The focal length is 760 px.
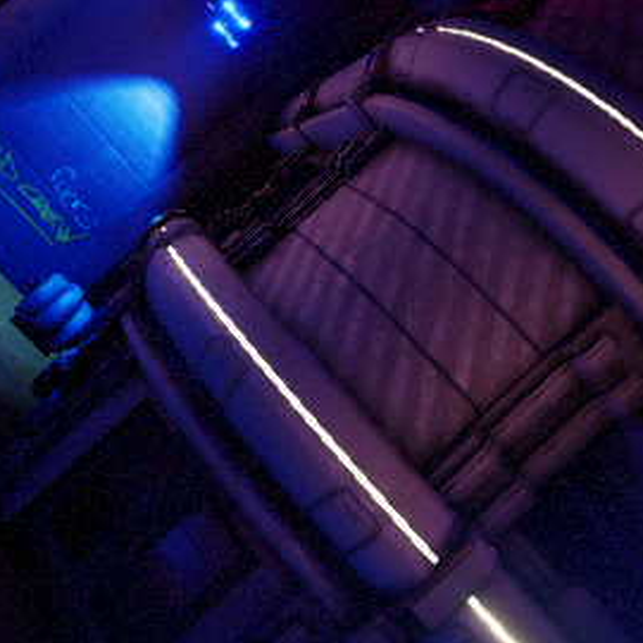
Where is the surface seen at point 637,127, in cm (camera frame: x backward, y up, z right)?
(-834, 214, 340)

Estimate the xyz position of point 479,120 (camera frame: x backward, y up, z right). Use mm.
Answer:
(-9314, 2504, 1919)

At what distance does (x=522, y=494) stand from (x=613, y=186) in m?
3.57

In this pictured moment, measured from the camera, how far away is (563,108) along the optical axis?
8.52 m

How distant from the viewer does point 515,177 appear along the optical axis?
8.74 meters

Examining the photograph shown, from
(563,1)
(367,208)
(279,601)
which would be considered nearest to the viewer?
(279,601)

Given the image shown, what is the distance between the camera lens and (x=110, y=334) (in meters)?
15.5

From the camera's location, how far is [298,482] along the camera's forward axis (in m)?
8.12

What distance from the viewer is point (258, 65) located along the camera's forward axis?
2050cm

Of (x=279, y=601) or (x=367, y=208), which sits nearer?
(x=279, y=601)

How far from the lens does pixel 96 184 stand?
20.1 metres

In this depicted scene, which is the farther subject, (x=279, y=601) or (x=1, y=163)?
(x=1, y=163)

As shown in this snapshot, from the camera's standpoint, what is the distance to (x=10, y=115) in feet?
63.4

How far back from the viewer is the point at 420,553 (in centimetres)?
808

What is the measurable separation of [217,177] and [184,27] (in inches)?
163

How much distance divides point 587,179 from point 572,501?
13.1ft

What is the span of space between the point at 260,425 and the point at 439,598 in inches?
99.1

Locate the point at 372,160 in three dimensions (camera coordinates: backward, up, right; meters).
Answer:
(-10.86, 2.35, 0.71)

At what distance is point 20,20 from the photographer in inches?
643

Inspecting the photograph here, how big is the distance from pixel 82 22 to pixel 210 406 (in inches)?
575

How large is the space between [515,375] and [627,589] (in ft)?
11.2

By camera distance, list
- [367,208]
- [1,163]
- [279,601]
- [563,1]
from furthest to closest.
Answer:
[1,163] > [563,1] > [367,208] > [279,601]

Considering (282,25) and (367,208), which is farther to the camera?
(282,25)
